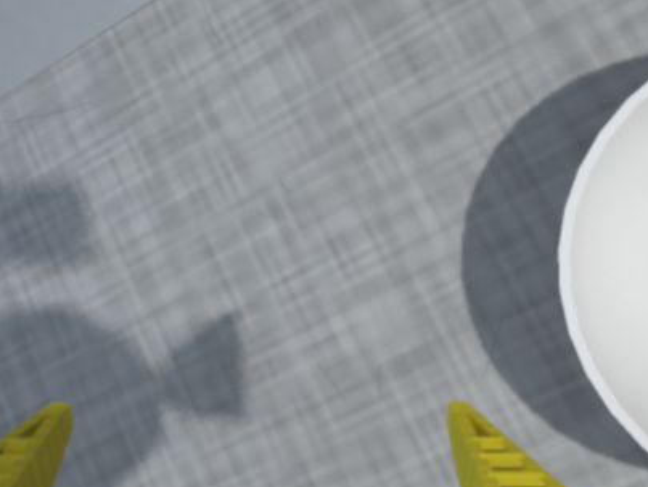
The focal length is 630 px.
Prompt: What depth would a depth sensor at the camera report for the spot at pixel 422,356?
Response: about 233 millimetres

Prompt: What depth would a depth sensor at the camera report for the spot at pixel 335,105?
Response: about 242 millimetres

Prompt: What depth would a depth sensor at the camera report for the spot at pixel 301,288?
Response: about 243 millimetres

Prompt: What depth would a depth sensor at the camera report for the spot at pixel 319,302?
Response: about 241 millimetres

